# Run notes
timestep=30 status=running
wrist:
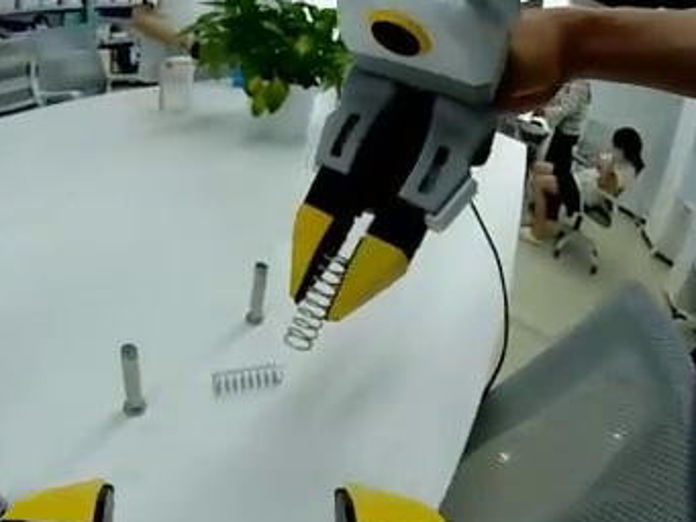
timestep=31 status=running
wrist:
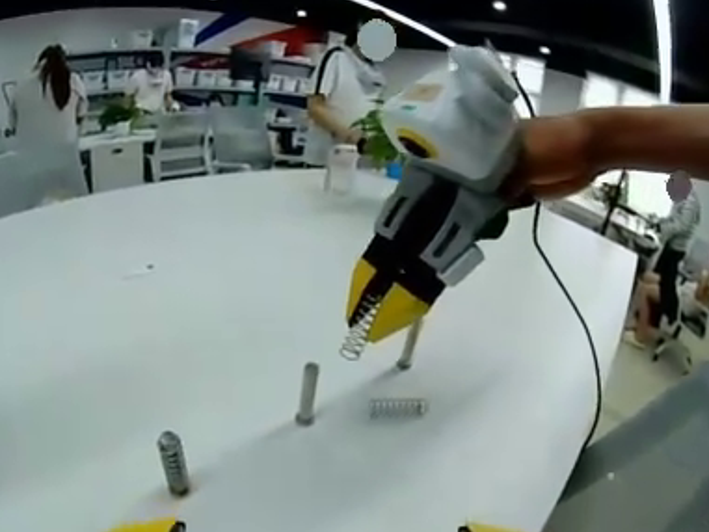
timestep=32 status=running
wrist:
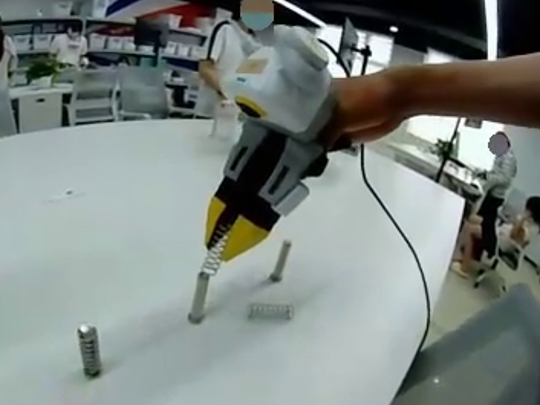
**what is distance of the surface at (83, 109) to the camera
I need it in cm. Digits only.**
258.4

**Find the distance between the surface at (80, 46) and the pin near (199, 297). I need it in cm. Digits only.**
442.1

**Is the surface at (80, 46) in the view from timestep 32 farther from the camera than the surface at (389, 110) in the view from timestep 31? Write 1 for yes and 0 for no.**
1

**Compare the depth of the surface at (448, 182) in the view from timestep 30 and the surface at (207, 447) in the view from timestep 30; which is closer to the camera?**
surface at (448, 182) in the view from timestep 30

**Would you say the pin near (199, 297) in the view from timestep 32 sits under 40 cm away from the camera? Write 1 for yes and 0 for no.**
1

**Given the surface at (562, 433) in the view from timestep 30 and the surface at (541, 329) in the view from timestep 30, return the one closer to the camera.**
surface at (562, 433) in the view from timestep 30

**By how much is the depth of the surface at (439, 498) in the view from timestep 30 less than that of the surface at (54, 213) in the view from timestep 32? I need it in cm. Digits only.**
17.2

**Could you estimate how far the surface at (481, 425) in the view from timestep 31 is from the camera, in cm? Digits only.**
34.6

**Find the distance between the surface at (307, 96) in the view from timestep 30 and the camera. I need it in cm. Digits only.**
85.0

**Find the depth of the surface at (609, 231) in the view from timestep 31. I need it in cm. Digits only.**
272.0

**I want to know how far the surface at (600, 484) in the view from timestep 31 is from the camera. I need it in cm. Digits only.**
29.3

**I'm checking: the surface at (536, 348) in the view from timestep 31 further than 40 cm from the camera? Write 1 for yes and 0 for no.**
1

